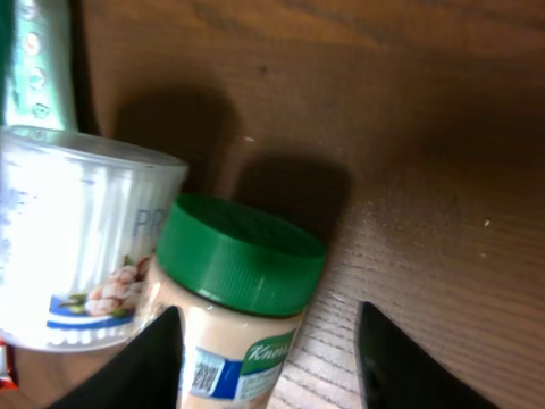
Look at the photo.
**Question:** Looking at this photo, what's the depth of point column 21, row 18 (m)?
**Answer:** I'd estimate 0.199 m.

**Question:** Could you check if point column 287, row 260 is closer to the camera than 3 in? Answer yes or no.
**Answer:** no

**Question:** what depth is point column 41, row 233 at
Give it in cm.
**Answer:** Roughly 13.6 cm.

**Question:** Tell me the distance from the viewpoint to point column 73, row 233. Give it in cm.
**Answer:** 13.8 cm.

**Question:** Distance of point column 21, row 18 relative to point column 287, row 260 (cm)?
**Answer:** About 20.3 cm apart.

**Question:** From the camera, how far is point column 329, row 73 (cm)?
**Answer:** It's roughly 17.3 cm from the lens.

